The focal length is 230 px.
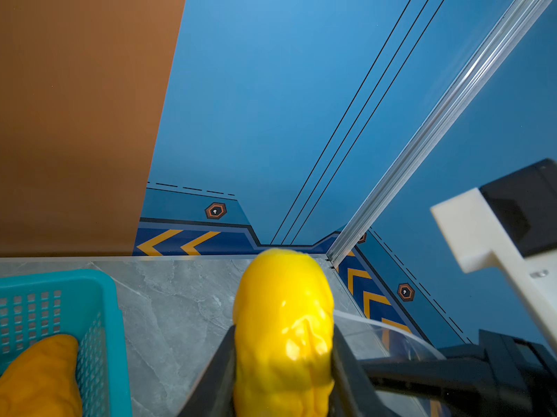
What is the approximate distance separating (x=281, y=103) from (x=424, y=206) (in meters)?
0.458

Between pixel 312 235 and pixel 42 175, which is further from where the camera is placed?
pixel 312 235

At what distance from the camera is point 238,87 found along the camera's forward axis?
0.362m

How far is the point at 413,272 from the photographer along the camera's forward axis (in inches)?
24.14

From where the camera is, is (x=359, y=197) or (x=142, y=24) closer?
(x=142, y=24)

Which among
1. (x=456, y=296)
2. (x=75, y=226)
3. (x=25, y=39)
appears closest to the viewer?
(x=25, y=39)

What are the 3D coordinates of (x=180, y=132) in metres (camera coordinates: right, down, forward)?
(-0.154, -0.112, 0.371)

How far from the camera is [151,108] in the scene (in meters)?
0.334

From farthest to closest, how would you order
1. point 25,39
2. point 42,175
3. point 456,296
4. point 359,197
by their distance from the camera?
point 359,197 > point 456,296 > point 42,175 > point 25,39

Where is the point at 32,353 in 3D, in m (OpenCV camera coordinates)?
(-0.274, 0.152, 0.270)

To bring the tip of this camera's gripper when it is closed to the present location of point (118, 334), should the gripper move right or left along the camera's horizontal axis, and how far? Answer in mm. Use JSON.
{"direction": "left", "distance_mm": 181}

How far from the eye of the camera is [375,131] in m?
0.542

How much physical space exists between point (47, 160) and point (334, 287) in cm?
65.2

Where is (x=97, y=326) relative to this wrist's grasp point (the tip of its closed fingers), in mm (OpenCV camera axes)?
(-217, 82, 189)

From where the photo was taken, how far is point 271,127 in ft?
1.406

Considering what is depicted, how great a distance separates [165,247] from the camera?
50.9 cm

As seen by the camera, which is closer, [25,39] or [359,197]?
[25,39]

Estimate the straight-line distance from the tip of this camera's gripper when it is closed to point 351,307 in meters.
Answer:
0.616

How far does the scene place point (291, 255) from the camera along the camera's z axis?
92 mm

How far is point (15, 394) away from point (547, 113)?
870mm

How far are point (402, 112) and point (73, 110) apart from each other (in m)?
0.611

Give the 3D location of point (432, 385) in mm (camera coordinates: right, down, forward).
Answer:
(70, 75, 105)

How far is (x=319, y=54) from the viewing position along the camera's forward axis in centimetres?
37.8

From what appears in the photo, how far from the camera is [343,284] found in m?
0.728

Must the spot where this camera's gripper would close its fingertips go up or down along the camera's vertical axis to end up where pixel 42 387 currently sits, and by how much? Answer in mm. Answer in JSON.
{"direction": "down", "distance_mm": 122}

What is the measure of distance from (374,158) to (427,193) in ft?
0.528

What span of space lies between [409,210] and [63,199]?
0.739 m
